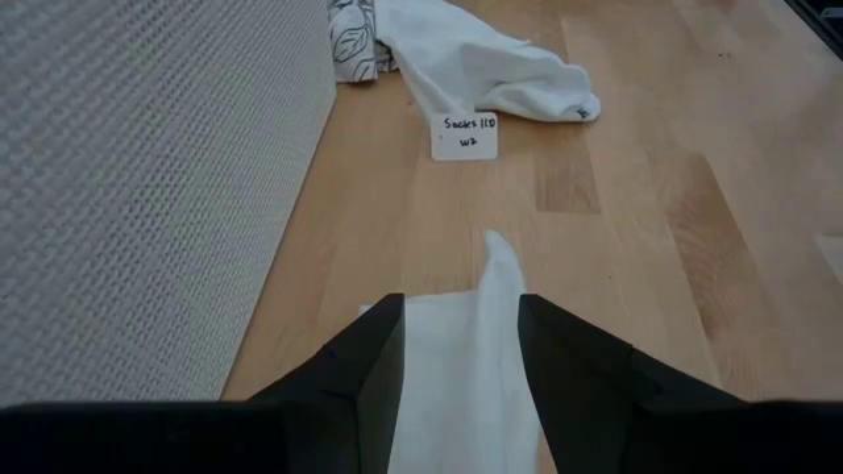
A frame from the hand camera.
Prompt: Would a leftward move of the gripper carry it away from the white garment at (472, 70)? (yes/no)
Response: Yes

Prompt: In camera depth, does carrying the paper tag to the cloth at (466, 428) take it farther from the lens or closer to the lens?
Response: Closer

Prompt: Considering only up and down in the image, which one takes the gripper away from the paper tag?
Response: Down

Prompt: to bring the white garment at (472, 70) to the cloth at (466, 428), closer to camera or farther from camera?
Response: Closer

